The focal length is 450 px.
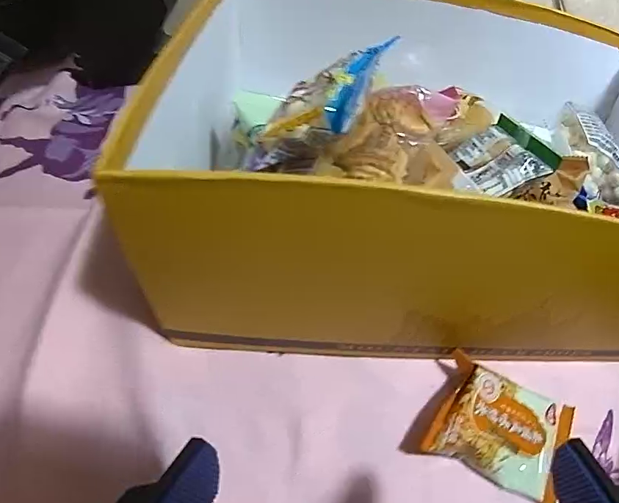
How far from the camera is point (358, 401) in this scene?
0.209 meters

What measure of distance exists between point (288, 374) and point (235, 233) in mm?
94

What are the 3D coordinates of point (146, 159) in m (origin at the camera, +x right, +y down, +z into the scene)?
(-0.067, -0.039, 0.174)

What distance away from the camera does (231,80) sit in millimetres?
315

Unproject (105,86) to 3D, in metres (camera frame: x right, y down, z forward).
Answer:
(-0.200, -0.163, 0.385)

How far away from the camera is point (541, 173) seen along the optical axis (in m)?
0.230

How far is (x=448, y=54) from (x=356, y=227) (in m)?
0.240

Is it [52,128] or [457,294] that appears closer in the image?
[457,294]

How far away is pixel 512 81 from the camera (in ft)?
1.057

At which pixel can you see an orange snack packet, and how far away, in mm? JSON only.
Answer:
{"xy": [490, 427], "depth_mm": 184}

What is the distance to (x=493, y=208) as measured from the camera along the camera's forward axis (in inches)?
5.19

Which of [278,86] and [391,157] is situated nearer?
[391,157]

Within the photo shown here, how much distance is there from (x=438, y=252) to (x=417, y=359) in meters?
0.089

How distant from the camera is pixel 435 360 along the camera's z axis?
0.727 ft

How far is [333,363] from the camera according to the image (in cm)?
22.1

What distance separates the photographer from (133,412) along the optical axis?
20.0 centimetres

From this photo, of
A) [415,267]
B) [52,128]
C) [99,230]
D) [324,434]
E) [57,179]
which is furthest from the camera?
[52,128]

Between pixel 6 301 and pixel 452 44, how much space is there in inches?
14.01

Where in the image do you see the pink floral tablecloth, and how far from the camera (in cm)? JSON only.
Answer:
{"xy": [17, 306], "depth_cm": 23.8}
